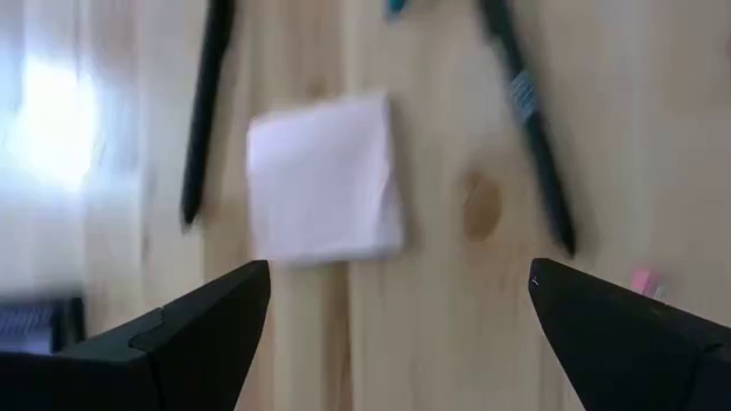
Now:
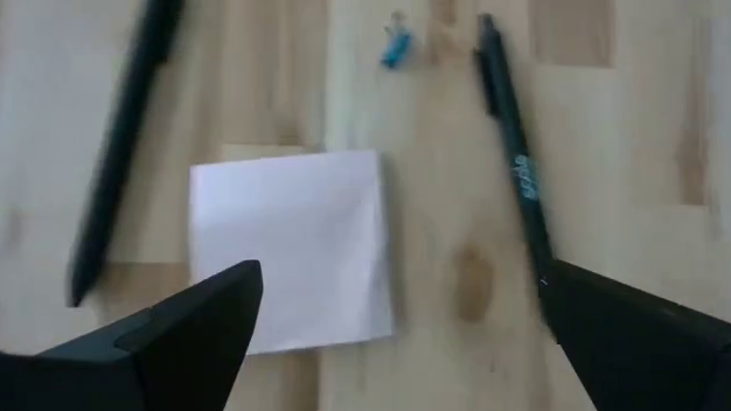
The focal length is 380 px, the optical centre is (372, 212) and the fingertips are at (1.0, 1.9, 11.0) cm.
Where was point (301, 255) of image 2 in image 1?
[326, 187]
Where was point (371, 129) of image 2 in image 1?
[379, 74]
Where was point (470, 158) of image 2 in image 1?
[469, 85]
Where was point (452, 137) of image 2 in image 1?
[452, 70]
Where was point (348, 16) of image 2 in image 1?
out of view
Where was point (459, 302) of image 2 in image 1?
[467, 219]
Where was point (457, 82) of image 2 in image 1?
[457, 20]
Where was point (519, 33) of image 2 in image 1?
out of view
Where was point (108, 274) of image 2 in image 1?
[205, 204]
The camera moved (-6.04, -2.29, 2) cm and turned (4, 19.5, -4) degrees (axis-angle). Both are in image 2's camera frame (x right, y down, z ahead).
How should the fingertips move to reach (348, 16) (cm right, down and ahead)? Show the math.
Same point in image 1: out of view, so can't triangulate
Estimated depth: about 16.4 cm
Right of the camera = (x - centre x) * depth / focal length = (348 - 372) * 16.4 / 380 = -1.0 cm
Down from the camera = (y - centre y) * depth / focal length = (16 - 212) * 16.4 / 380 = -8.5 cm
Offset = (right, down, depth) - fingertips = (-1.0, -8.5, 16.4) - (1.0, 1.9, 11.0) = (-2.0, -10.4, 5.4) cm
Is that point where the fingertips would close? no
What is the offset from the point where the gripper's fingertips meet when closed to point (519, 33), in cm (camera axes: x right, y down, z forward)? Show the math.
Same point in image 1: out of view, so can't triangulate
Estimated depth: about 16.9 cm
Right of the camera: about 6.6 cm
Down from the camera: about -8.1 cm
Offset = (right, down, depth) - fingertips = (6.6, -8.1, 16.9) - (1.0, 1.9, 11.0) = (5.6, -10.0, 5.9) cm
Is that point where the fingertips would close? no
